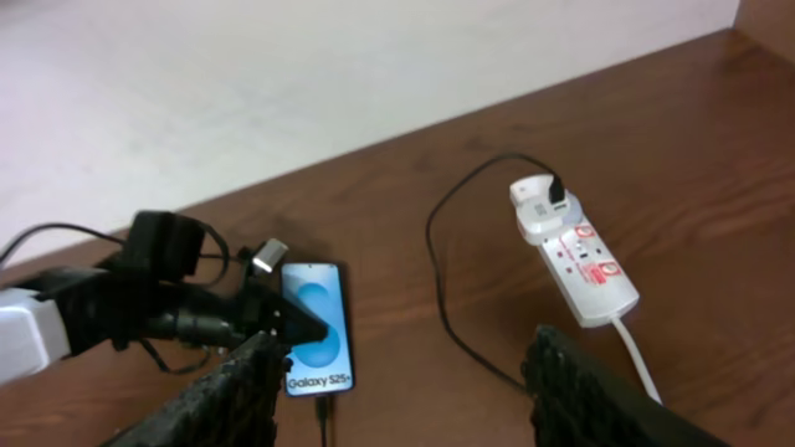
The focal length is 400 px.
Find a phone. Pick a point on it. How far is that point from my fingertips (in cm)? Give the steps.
Where the fingertips would meet: at (392, 369), depth ≈ 9.5 cm
Phone: at (321, 371), depth ≈ 44.7 cm
Ahead = object depth - fingertip depth = 44.7 - 9.5 = 35.2 cm
Right of the fingertips ≈ -8.0 cm
Down from the fingertips ≈ 13.2 cm
Distance = √(ahead² + right² + down²) = √(35.2² + (-8.0)² + 13.2²) = 38.4 cm
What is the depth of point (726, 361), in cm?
36.4
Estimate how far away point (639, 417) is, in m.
0.059
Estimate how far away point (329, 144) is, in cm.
67.9
